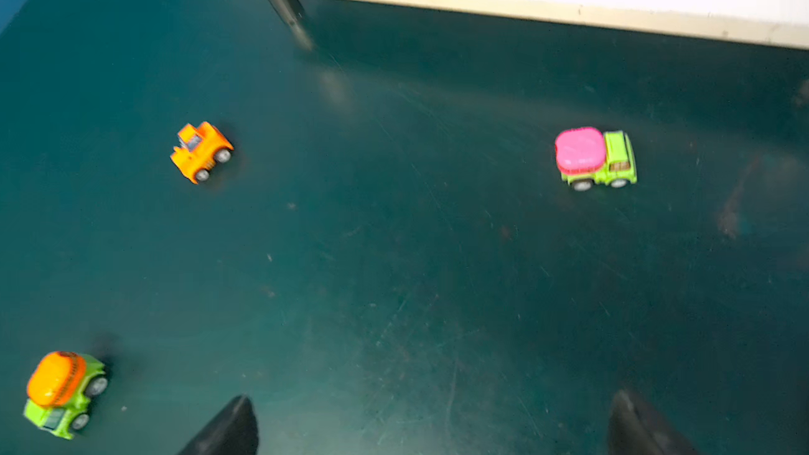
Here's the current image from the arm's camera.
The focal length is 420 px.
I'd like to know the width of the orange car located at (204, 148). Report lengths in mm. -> 43 mm, roughly.
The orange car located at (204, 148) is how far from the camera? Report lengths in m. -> That's 0.346 m.
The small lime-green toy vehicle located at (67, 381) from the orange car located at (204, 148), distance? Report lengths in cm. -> About 17.4 cm.
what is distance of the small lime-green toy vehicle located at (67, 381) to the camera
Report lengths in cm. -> 28.0 cm or so.
